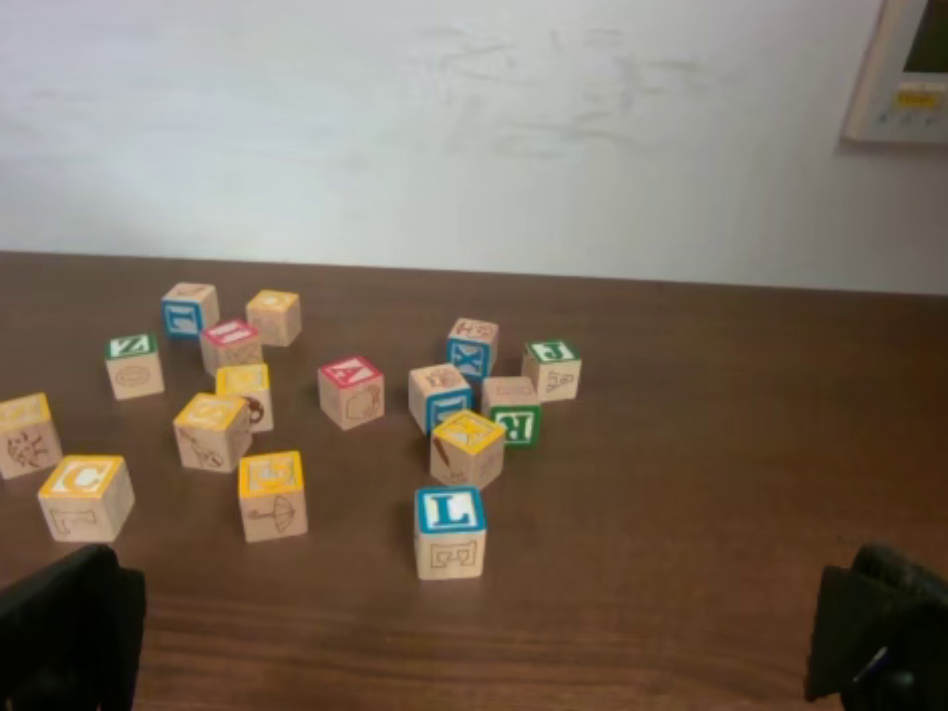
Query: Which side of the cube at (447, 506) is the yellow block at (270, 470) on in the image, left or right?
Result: Left
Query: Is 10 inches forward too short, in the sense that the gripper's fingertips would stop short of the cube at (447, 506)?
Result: No
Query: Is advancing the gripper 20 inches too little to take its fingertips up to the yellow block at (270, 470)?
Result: No
